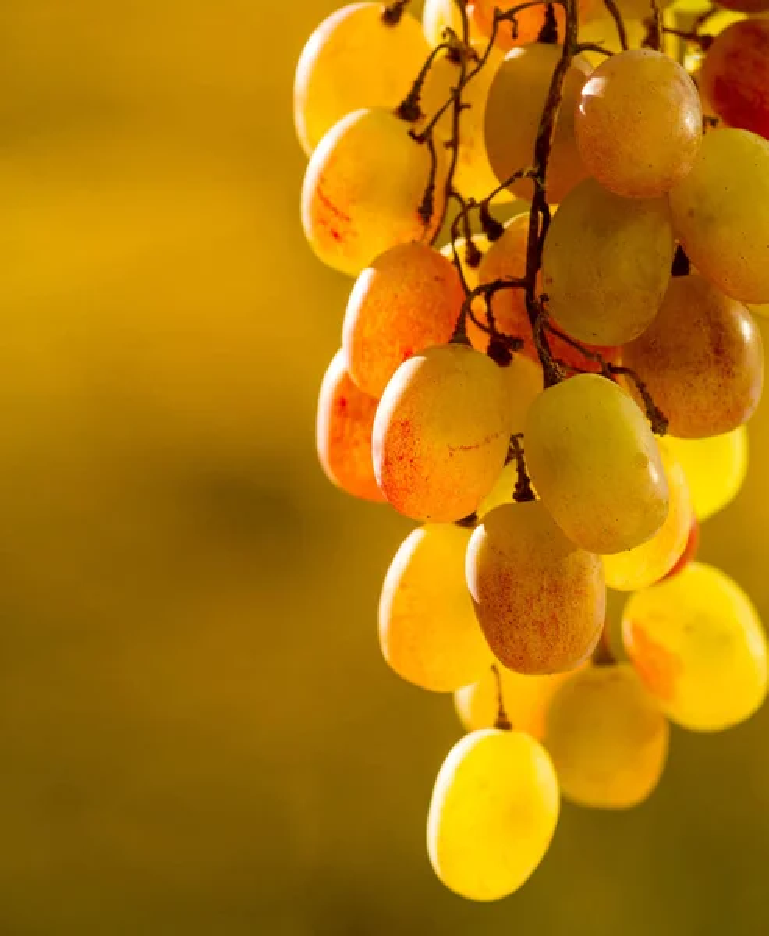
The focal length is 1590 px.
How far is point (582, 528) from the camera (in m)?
0.188
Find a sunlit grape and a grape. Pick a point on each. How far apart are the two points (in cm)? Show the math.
Sunlit grape: pixel (492, 813), depth ≈ 22.8 cm
Grape: pixel (596, 464), depth ≈ 18.5 cm
Difference across the image ≈ 5.1 cm
Depth difference = 22.8 - 18.5 = 4.3 cm
Distance = √(difference across the image² + depth difference²) = √(5.1² + 4.3²) = 6.7 cm
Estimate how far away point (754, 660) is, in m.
0.249
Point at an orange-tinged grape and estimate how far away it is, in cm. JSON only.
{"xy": [442, 432], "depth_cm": 19.6}
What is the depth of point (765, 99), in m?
0.211
